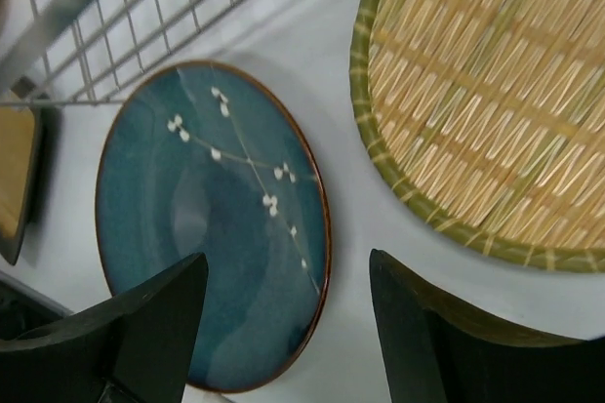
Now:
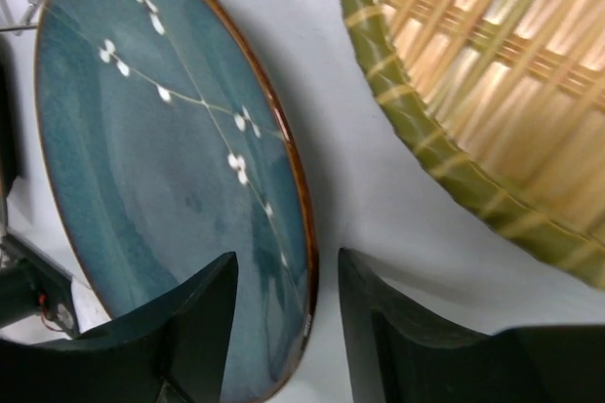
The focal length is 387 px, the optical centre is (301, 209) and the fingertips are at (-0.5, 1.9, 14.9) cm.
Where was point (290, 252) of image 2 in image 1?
[310, 261]
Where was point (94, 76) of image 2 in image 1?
[157, 139]
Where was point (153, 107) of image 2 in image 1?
[204, 163]
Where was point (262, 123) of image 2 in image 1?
[298, 172]
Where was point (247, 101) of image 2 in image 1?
[288, 159]
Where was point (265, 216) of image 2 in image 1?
[290, 236]
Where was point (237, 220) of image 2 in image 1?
[264, 242]
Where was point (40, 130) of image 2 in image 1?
[99, 175]
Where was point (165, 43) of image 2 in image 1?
[227, 121]
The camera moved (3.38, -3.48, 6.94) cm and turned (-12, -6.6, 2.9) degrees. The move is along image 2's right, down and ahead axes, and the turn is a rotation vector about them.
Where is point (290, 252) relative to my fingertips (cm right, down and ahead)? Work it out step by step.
Match in image 1: (310, 261)
Lens distortion: small
Without the rotation = (310, 261) rotated by (12, 6.6, -2.9) degrees = (355, 178)
Parallax in y = 178 - 252 = -74 px
Pixels from centre = 178 - 209 = -31 px
Depth = (focal length × move down - pixels from centre × move ahead) / parallax = (387 × (-3.48) - (-31) × 6.94) / (-74) = (-1346.76 - (-215.14)) / (-74) = -1131.62 / (-74) = 15.3 cm
Right of the camera = (x - centre x) × depth / focal length = (290 - 301) × 15.3 / 387 = -0.4 cm
Down from the camera = (y - centre y) × depth / focal length = (252 - 209) × 15.3 / 387 = 1.7 cm
Offset = (right, down, depth) - fingertips = (-0.4, 1.7, 15.3) - (-0.5, 1.9, 14.9) = (0.1, -0.2, 0.4) cm
Would closing now pinch that exact spot? yes
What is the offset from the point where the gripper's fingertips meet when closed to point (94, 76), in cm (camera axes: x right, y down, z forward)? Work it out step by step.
Match in image 1: (157, 139)
Lens distortion: small
Without the rotation = (157, 139) rotated by (12, 6.6, -2.9) degrees = (194, 62)
Parallax in x = 194 - 94 = 100 px
Pixels from centre = 194 - 301 = -107 px
Depth = (focal length × move right - pixels from centre × move ahead) / parallax = (387 × 3.38 - (-107) × 6.94) / 100 = (1308.06 - (-742.58)) / 100 = 2050.64 / 100 = 20.5 cm
Right of the camera = (x - centre x) × depth / focal length = (94 - 301) × 20.5 / 387 = -11.0 cm
Down from the camera = (y - centre y) × depth / focal length = (76 - 209) × 20.5 / 387 = -7.0 cm
Offset = (right, down, depth) - fingertips = (-11.0, -7.0, 20.5) - (-0.5, 1.9, 14.9) = (-10.5, -8.9, 5.6) cm
Would closing now pinch that exact spot? no
